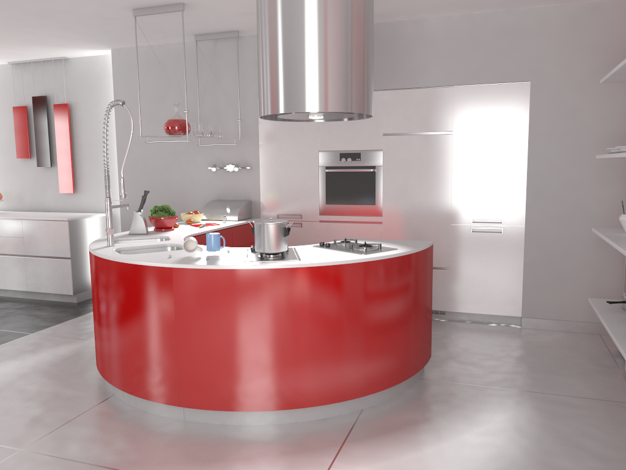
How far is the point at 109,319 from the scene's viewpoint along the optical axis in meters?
3.17

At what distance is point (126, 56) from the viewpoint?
5.55 meters

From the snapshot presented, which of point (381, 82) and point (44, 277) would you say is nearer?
point (381, 82)

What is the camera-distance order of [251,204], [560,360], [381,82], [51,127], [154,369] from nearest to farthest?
[154,369]
[560,360]
[381,82]
[251,204]
[51,127]

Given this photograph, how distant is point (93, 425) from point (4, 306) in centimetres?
324

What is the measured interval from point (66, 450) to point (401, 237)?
3134mm

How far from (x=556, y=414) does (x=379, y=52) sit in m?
3.19

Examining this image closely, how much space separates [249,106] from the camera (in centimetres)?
517

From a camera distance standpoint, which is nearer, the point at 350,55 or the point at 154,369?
the point at 350,55

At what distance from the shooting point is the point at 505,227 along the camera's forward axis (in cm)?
455

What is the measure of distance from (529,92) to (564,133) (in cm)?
42

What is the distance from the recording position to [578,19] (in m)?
4.19

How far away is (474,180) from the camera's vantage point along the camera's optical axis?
459 centimetres

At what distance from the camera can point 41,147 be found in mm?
6243

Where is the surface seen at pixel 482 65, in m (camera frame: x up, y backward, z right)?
(1.39, -4.46, 1.39)

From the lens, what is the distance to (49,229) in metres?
5.55

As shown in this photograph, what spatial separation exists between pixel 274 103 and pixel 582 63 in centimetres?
276

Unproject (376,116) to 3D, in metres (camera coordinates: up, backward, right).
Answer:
(1.05, -4.79, 0.56)

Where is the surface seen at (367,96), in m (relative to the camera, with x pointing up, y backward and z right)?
(0.73, -2.89, 0.29)

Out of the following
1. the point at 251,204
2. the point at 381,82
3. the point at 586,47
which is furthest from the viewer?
the point at 251,204

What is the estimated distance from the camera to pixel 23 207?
21.4ft

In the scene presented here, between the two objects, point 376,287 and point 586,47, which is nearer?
point 376,287

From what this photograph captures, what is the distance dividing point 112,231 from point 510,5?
3404 mm
